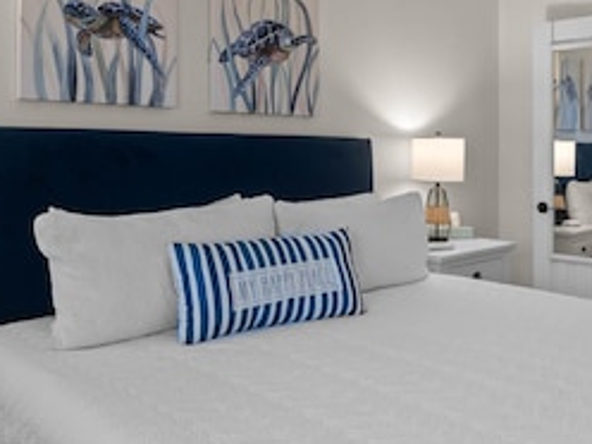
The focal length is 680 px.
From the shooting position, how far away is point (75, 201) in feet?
8.13

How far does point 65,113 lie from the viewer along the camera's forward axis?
2.54m

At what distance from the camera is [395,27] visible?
3.66 meters

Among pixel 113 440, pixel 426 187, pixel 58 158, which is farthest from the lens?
pixel 426 187

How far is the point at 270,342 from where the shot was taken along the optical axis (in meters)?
2.10

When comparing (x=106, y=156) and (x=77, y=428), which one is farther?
(x=106, y=156)

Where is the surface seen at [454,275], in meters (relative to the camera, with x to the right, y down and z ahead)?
(0.76, 0.24, 3.26)

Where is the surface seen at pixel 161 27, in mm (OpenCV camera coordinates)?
(-542, -792, 2711)

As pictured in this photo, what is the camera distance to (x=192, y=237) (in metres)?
2.31

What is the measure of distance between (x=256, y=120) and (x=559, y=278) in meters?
2.20

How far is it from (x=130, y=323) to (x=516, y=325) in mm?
1232

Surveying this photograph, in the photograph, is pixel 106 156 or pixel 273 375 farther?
pixel 106 156

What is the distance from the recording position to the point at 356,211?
2.77m

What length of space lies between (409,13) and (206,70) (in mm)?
1430

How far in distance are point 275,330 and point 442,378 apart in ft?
2.07

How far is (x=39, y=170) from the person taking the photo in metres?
2.41

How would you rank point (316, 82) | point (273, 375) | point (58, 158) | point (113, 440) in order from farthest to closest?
1. point (316, 82)
2. point (58, 158)
3. point (273, 375)
4. point (113, 440)

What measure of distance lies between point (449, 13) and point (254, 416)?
313 centimetres

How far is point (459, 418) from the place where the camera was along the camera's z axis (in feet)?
4.97

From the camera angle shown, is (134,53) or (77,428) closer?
(77,428)

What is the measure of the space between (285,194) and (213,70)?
63 cm

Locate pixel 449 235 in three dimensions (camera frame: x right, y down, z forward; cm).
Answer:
(86, 6, 379)

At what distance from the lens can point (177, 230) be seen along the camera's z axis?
230cm
